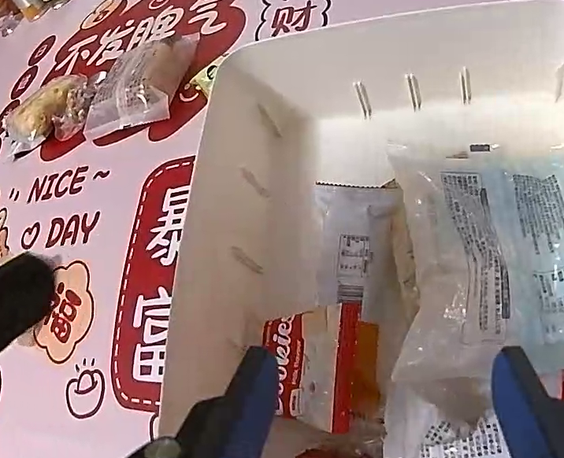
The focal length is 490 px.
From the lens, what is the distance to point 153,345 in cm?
32.9

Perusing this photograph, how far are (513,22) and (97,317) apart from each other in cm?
36.6

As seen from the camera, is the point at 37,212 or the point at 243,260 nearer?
the point at 243,260

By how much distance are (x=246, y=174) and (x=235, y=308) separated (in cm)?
8.9

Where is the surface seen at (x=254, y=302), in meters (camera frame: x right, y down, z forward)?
(-0.018, 0.046, 0.300)

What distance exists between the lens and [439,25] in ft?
0.880

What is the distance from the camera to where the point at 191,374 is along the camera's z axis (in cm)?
23.3

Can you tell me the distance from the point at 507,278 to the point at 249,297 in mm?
155

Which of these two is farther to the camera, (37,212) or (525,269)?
(37,212)

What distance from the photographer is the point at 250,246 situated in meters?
0.308

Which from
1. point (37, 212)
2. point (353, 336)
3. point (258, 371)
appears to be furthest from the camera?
point (37, 212)

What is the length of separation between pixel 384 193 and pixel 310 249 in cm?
6.2

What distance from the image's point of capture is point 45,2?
70.5 centimetres

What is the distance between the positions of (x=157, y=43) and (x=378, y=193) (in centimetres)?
28.4

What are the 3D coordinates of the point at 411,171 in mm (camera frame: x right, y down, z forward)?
(74, -33, 269)

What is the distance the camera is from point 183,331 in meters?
0.233

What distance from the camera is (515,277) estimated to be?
0.682 ft

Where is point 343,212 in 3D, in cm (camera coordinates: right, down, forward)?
(3.7, -1.0, 29.3)

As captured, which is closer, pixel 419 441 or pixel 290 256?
pixel 419 441

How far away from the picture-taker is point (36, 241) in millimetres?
434

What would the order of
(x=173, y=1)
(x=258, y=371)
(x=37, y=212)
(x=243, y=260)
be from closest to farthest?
(x=258, y=371), (x=243, y=260), (x=37, y=212), (x=173, y=1)

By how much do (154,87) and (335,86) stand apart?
17.7cm

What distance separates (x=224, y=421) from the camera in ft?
0.293
